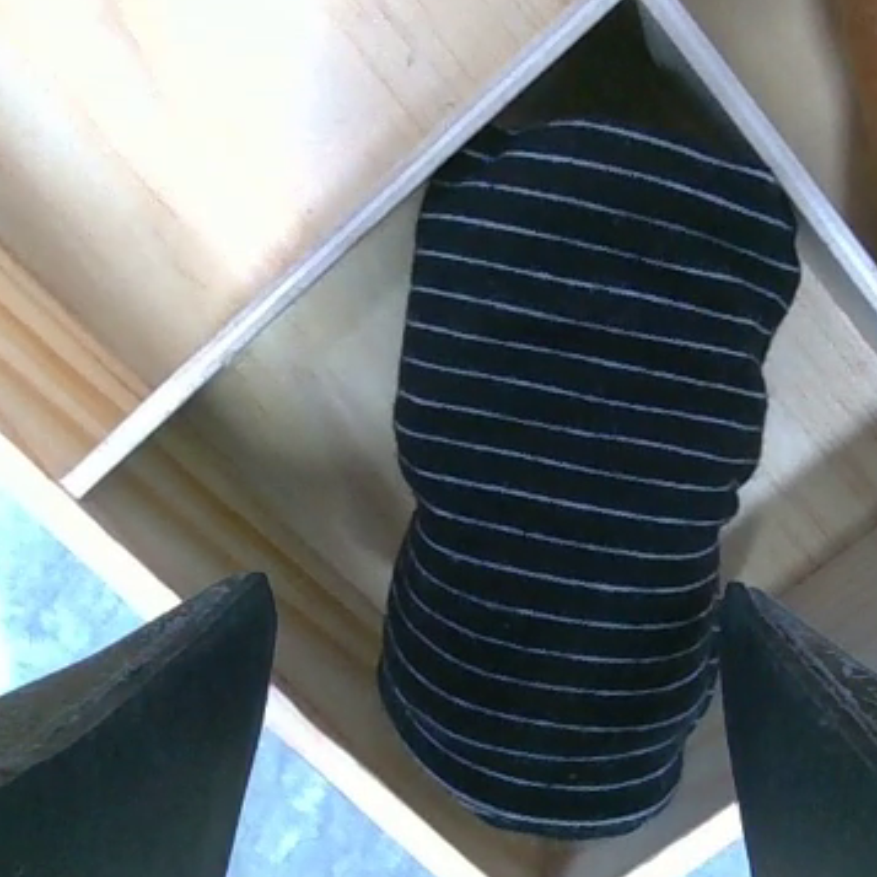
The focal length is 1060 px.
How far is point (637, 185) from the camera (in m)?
0.14
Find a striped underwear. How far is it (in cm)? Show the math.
Location: (603, 273)
Endpoints: (491, 822), (633, 129)
Size in the image = √((633 − 491)² + (822 − 129)²) = 707 px
Physical size ≈ 9.9 cm
Distance from the camera = focal length × physical size / size in the image = 1060 × 9.9 / 707 = 14.8 cm
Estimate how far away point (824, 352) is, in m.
0.20
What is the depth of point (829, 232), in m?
0.14
